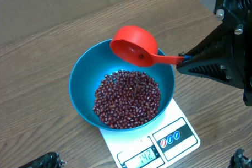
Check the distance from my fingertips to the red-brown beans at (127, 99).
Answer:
roughly 22.6 cm
